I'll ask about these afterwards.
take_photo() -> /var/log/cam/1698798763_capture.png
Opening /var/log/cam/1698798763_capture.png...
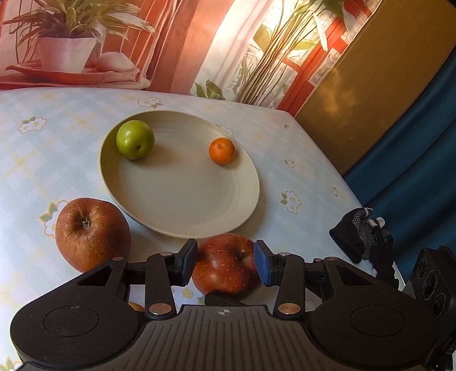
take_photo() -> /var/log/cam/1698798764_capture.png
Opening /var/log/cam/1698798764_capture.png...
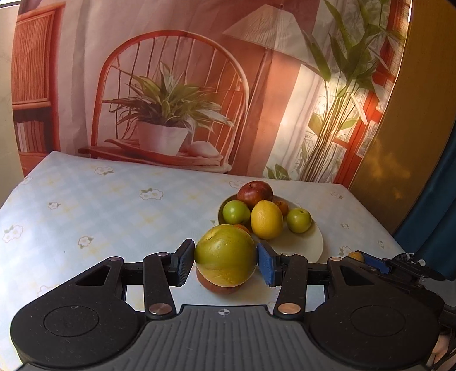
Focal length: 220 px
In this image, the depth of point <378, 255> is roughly 39 cm.
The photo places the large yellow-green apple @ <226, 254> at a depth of 13 cm.
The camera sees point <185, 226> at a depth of 35 cm.
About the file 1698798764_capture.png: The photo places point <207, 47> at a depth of 44 cm.
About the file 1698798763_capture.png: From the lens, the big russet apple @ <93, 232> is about 13 cm away.
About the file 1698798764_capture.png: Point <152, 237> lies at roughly 31 cm from the camera.
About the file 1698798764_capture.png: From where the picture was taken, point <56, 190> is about 33 cm away.
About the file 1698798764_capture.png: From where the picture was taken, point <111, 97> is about 47 cm away.
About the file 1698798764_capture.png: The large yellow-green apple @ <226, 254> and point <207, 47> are 49 cm apart.
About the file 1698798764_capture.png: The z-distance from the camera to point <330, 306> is 6 cm.
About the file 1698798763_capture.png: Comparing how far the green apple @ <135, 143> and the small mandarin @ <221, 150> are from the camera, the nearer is the green apple.
